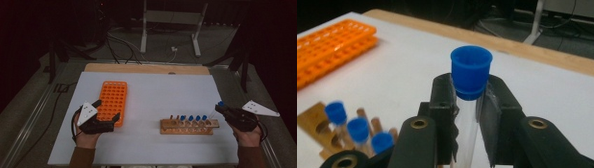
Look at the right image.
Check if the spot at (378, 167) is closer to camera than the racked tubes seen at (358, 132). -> yes
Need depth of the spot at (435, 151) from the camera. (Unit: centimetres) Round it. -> It's about 6 centimetres away.
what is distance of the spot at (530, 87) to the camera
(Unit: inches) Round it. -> It's roughly 15 inches from the lens.
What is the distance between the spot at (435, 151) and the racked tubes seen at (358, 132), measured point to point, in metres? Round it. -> About 0.13 metres.
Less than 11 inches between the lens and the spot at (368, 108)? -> no
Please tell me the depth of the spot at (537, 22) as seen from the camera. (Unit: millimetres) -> Depth: 1646 millimetres.
